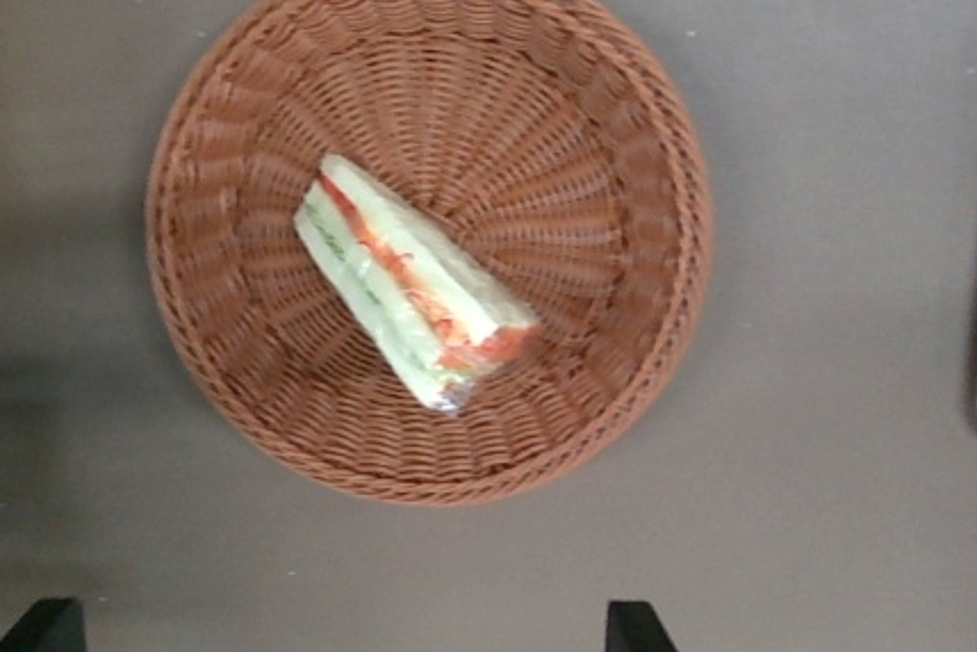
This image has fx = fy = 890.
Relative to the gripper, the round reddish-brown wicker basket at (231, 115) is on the left.
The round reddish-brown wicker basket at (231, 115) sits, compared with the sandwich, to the left in the photo.
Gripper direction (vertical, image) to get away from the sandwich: down.
